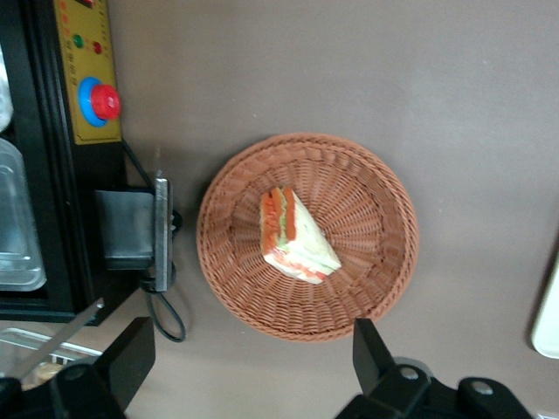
[request] Looking at this photo, is the spot at pixel (173, 367) or the sandwich at (295, 236) farther from where the picture was taken?
[reply] spot at pixel (173, 367)
[request] Please report the distance between the lens and the spot at pixel (323, 243). (in centimeters) No need to be exact. Number only.
[reply] 44
[request] The spot at pixel (196, 334) and the spot at pixel (312, 276): which one is nearer to the camera?
[reply] spot at pixel (312, 276)
